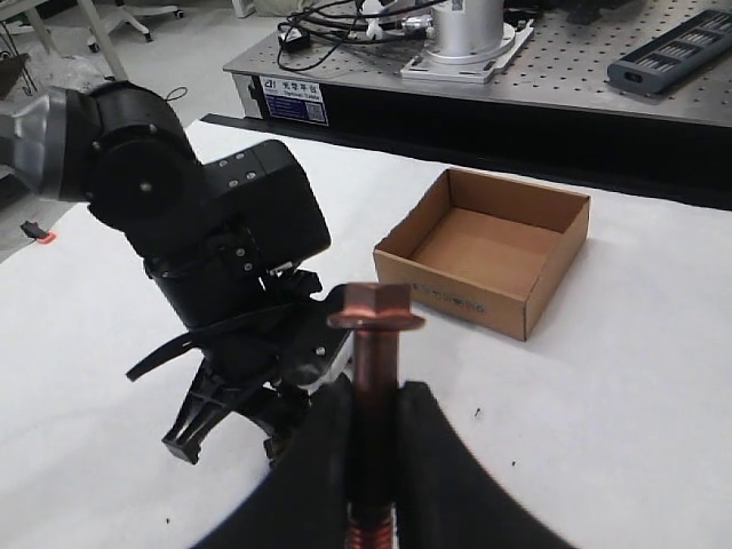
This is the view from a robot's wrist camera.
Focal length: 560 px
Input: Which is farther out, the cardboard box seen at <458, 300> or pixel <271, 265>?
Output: It's the cardboard box seen at <458, 300>.
